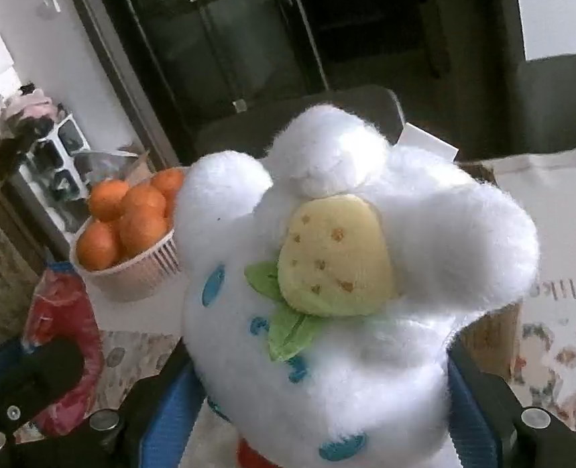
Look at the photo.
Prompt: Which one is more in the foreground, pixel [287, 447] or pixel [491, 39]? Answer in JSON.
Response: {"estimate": "pixel [287, 447]"}

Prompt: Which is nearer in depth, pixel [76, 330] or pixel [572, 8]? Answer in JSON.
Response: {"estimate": "pixel [76, 330]"}

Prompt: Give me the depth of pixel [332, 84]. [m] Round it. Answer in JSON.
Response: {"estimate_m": 1.56}

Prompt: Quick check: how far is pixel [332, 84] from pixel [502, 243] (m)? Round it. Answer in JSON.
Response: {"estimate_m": 1.62}

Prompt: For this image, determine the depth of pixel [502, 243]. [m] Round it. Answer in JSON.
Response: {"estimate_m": 0.06}

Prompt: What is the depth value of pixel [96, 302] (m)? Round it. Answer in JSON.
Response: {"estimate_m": 0.62}

